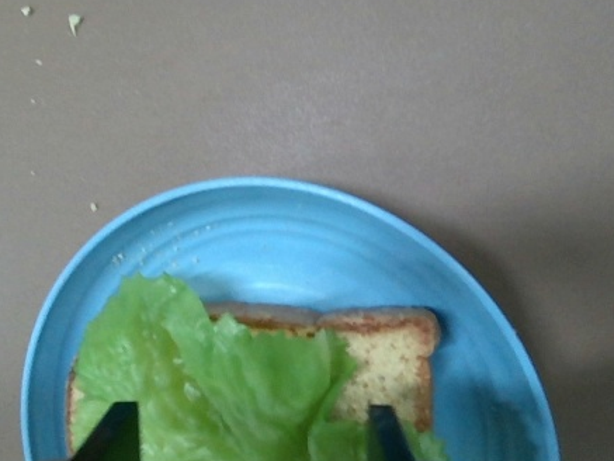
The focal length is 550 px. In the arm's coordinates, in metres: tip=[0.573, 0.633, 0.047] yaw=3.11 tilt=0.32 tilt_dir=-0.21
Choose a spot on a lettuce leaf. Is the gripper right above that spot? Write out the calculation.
Lettuce leaf: pixel (226, 447)
Where the gripper would land: (267, 418)
Offset right in the picture: about -0.014 m
Offset up in the picture: about -0.011 m
Picture right, in the arm's axes = (cos(yaw), sin(yaw)) = (cos(3.11), sin(3.11)) = (-1.000, 0.032)
Picture up, in the arm's axes = (-sin(yaw), cos(yaw)) = (-0.032, -1.000)
Move = offset right * picture right + offset up * picture up = -0.014 * (-1.000, 0.032) + (-0.011) * (-0.032, -1.000) = (0.014, 0.011) m
Target = tip + move = (0.573, 0.633) + (0.014, 0.011) = (0.587, 0.644) m
Length of the move = sqrt(0.014^2 + 0.011^2) = 0.018 m
Lined up (within 0.02 m)? 0.018 < 0.02, so yes
